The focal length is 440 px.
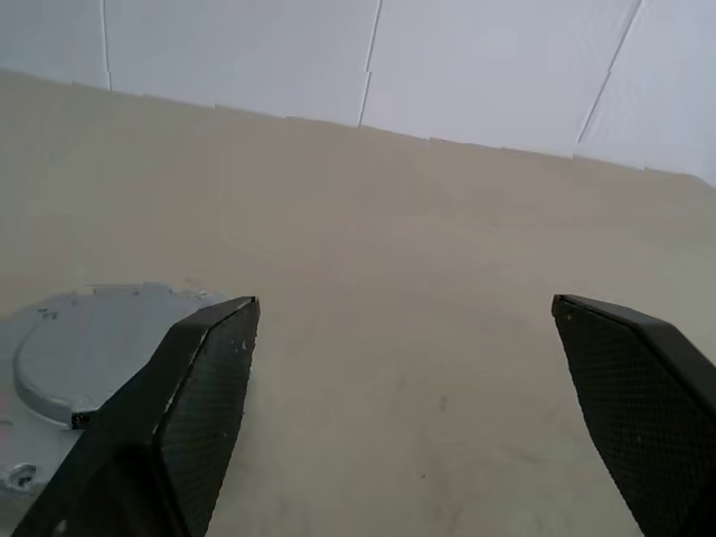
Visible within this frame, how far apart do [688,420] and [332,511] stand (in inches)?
4.89

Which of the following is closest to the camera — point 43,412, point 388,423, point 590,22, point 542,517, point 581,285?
point 43,412

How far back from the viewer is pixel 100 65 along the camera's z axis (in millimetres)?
659

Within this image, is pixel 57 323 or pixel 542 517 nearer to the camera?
pixel 57 323

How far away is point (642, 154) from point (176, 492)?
3.153ft

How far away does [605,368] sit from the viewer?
82 mm

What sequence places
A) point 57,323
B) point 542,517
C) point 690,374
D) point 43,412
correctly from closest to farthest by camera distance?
point 690,374
point 43,412
point 57,323
point 542,517

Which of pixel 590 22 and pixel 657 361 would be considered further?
pixel 590 22

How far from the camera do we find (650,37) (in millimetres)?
715

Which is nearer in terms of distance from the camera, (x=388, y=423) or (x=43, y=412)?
(x=43, y=412)

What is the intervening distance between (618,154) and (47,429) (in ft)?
3.034

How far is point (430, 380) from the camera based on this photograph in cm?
21.5

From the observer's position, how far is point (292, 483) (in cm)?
15.9

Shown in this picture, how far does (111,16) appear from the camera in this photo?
24.83 inches

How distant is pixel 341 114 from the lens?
2.387ft

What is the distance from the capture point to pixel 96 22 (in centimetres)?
63.3

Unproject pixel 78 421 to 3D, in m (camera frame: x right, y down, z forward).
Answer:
(-0.074, 0.039, 0.113)

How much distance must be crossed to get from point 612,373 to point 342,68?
70.7 centimetres

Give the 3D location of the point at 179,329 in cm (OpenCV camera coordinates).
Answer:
(-3.1, 1.0, 7.4)

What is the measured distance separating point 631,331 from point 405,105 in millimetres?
716

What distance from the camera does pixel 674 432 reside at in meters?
0.064

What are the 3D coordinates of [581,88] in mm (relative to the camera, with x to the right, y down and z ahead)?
(374, -313, 744)

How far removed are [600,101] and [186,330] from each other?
871mm
